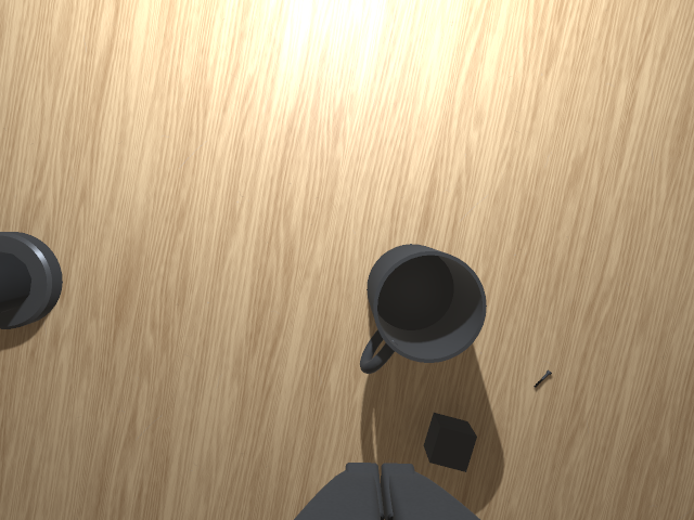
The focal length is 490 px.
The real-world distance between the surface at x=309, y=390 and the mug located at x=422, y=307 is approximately 0.137 m.
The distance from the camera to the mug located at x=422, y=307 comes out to 0.471 m.
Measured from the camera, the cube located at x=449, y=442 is 0.451 m away.
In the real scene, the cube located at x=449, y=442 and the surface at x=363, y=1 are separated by 0.411 m, point to point.
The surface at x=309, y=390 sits 0.481 m from the camera.
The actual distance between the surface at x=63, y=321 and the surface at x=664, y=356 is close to 0.583 m.
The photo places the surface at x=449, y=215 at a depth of 0.468 m.
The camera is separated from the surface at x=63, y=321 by 0.473 m.
